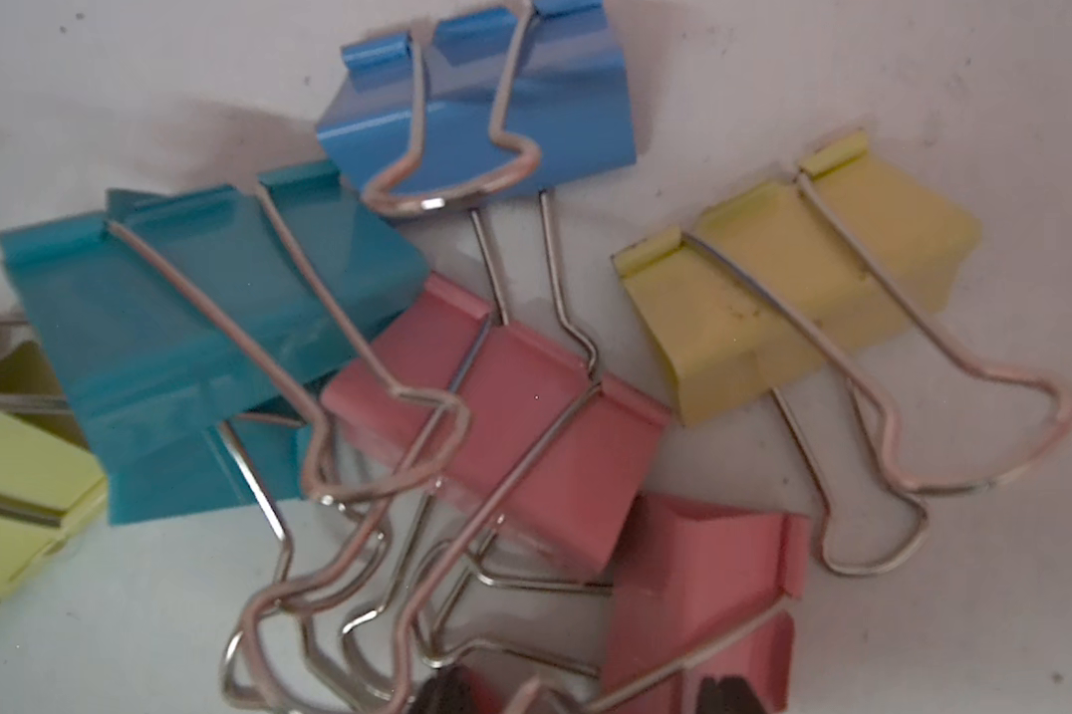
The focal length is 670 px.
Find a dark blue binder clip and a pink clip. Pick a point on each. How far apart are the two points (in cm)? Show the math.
Dark blue binder clip: at (526, 95), depth ≈ 10.8 cm
Pink clip: at (566, 509), depth ≈ 10.8 cm
Gap across the image ≈ 6.3 cm
Depth gap = 10.8 − 10.8 = 0.0 cm
Straight-line distance = √(gap across the image² + depth gap²) = √(6.3² + 0.0²) = 6.3 cm
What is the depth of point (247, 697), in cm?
12.8
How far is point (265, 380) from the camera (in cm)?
10.6
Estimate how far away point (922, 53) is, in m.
0.127
